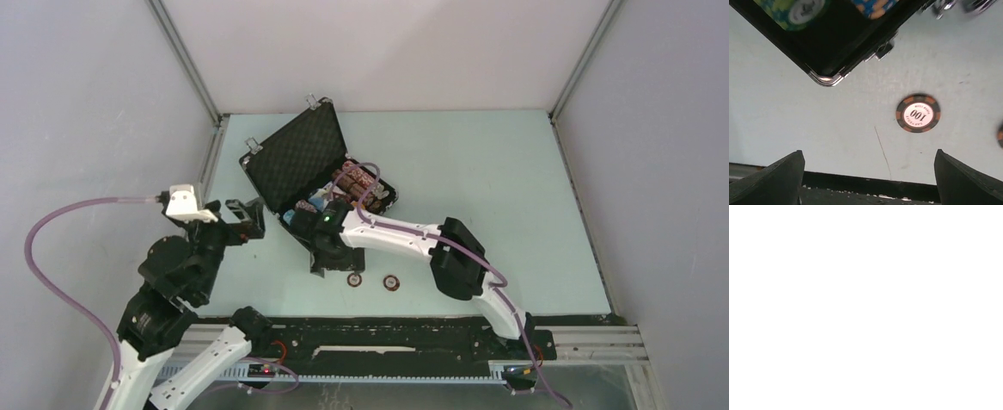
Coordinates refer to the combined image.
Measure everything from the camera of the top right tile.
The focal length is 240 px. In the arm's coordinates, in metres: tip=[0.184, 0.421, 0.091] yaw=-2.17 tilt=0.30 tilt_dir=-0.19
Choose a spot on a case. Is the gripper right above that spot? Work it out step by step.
Case: pixel (825, 47)
Where the gripper would land: (879, 100)
Offset right in the image ≈ -0.035 m
Offset up in the image ≈ 0.053 m
Image right, in the arm's axes = (cos(yaw), sin(yaw)) = (cos(-2.17), sin(-2.17)) = (-0.564, -0.826)
Image up, in the arm's axes = (-sin(yaw), cos(yaw)) = (0.826, -0.564)
Move = offset right × image right + offset up × image up = -0.035 × (-0.564, -0.826) + 0.053 × (0.826, -0.564) = (0.064, -0.001) m
Target = tip + move = (0.184, 0.421) + (0.064, -0.001) = (0.248, 0.420) m
Distance to move = √(0.064² + (-0.001)²) = 0.064 m
Lined up (within 0.02 m)? 0.064 ≥ 0.02, so no
